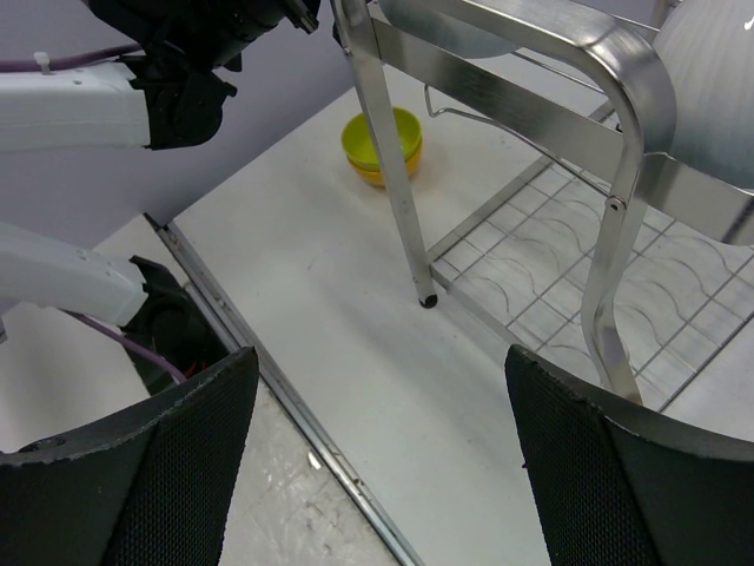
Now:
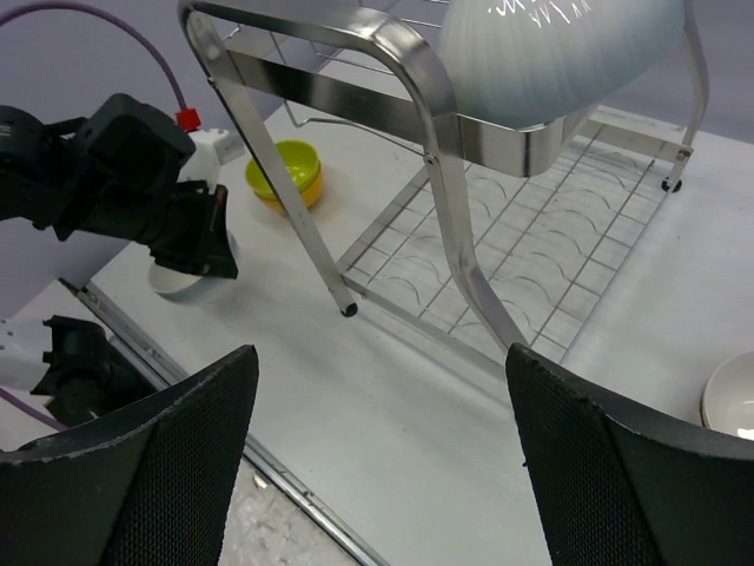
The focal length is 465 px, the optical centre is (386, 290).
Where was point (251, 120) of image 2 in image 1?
[379, 97]
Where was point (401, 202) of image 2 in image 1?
[504, 196]
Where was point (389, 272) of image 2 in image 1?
[480, 271]
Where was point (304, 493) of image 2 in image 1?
[355, 480]
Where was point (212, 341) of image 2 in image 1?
[284, 306]
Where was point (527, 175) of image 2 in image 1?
[732, 240]
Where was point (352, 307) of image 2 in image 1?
[432, 298]
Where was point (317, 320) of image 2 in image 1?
[393, 305]
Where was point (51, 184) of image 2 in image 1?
moved
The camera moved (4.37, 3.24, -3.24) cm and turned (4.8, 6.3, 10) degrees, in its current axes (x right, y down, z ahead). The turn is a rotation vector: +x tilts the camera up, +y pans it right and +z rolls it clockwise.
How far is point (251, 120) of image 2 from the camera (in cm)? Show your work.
Match in image 1: (379, 97)
Lens distortion: small
Without the rotation = (379, 97) rotated by (-4.8, -6.3, -10) degrees = (299, 148)
Disparity in x = 299 - 251 = 48 px
Pixels from centre = 299 - 386 = -87 px
Depth = (focal length × move right - pixels from centre × move ahead) / disparity = (465 × 4.37 - (-87) × (-3.24)) / 48 = (2032.05 - 281.88) / 48 = 1750.17 / 48 = 36.5 cm
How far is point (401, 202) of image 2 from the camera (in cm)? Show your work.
Match in image 1: (504, 196)
Lens distortion: small
Without the rotation = (504, 196) rotated by (-4.8, -6.3, -10) degrees = (436, 223)
Disparity in x = 436 - 401 = 35 px
Pixels from centre = 436 - 386 = 50 px
Depth = (focal length × move right - pixels from centre × move ahead) / disparity = (465 × 4.37 - 50 × (-3.24)) / 35 = (2032.05 - (-162)) / 35 = 2194.05 / 35 = 62.7 cm
